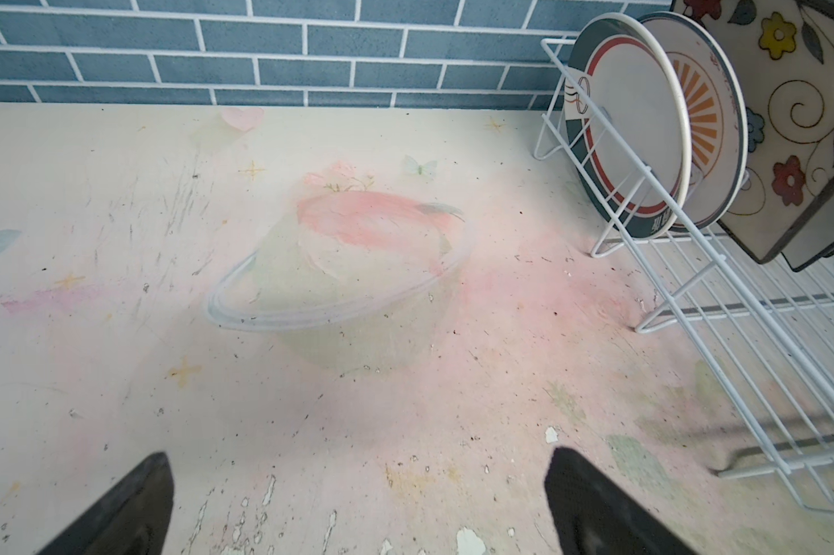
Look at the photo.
From the hand's current position, the orange sunburst near (707, 110) is to the right.
Ignoring sideways offset, the orange sunburst near (707, 110) is ahead of the fingertips along the gripper's axis by 24.3 centimeters.
Judging by the wrist camera, the tool tip reaches alignment with the orange sunburst near (707, 110) by moving up.
